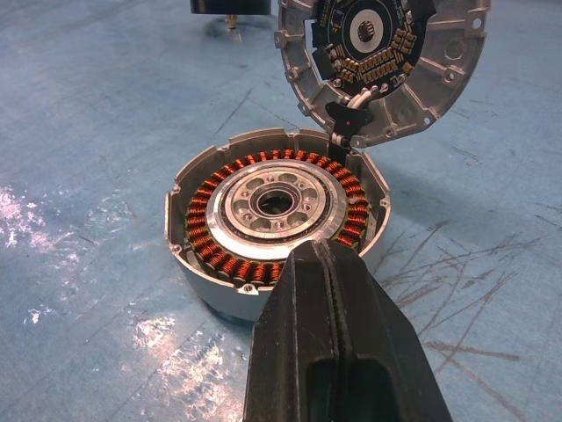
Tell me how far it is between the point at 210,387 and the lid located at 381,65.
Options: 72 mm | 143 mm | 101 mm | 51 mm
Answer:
143 mm
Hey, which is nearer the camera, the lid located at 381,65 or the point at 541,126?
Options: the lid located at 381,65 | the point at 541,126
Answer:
the lid located at 381,65
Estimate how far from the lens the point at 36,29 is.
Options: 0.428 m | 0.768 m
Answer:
0.428 m
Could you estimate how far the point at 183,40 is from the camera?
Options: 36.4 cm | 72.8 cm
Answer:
36.4 cm
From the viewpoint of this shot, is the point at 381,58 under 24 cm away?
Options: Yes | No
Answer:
Yes
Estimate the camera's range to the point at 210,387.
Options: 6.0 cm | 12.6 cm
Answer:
12.6 cm
